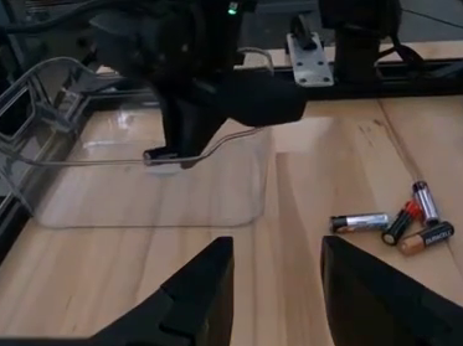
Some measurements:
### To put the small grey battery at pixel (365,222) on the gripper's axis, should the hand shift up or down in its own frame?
Down.

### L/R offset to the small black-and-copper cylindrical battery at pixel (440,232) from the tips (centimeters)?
Right: 15.7 centimeters.

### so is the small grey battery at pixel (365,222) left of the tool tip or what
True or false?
False.

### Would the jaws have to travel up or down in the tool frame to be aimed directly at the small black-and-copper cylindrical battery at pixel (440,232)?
Down.

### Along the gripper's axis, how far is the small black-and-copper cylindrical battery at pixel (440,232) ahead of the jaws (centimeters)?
20.2 centimeters.

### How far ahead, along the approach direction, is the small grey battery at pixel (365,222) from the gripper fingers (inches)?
8.6 inches.

